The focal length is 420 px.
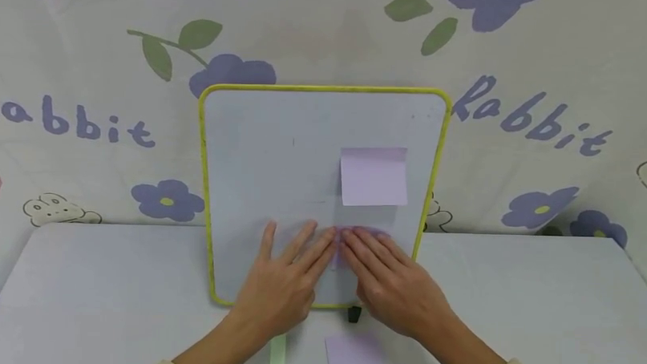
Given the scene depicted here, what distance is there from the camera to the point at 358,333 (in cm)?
60.5

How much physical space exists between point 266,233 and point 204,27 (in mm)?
266

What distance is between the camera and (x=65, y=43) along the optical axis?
1.425 ft

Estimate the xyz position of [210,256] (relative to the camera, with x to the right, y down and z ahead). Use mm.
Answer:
(-154, 113, 554)

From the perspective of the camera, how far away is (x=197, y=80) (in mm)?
482

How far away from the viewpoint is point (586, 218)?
0.84 m

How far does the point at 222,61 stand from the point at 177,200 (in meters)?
0.30

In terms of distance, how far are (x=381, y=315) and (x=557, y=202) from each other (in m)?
0.40

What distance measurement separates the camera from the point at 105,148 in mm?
562

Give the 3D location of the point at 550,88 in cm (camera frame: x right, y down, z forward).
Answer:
(27.9, -12.9, 56.2)

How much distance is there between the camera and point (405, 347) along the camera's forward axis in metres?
0.60

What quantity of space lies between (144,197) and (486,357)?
20.99 inches

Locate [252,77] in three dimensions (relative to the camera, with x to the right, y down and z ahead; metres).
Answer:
(-0.082, -0.134, 0.481)

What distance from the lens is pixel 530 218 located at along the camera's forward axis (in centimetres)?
74.8

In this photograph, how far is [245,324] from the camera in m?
0.42

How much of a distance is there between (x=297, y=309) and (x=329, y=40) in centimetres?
33.4

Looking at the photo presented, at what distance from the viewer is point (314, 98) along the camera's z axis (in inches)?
18.54

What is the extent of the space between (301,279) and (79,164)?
15.26 inches

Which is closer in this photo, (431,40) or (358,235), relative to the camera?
(431,40)
